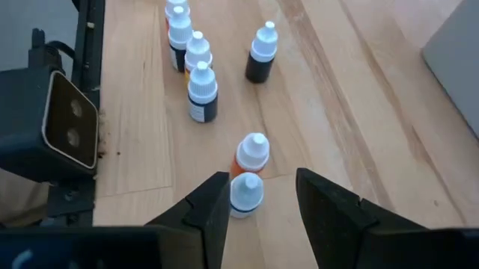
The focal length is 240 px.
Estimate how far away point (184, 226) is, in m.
0.06
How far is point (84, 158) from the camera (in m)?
0.13
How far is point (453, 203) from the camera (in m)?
0.17
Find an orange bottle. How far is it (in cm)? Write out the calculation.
Pixel: (251, 152)
Endpoints: (235, 151), (266, 162)
Size in the image = sqrt((266 - 235)^2 + (162 - 151)^2) = 33 px
Actual size: about 1.7 cm
Depth = focal length * actual size / size in the image = 240 * 1.7 / 33 = 12.4 cm
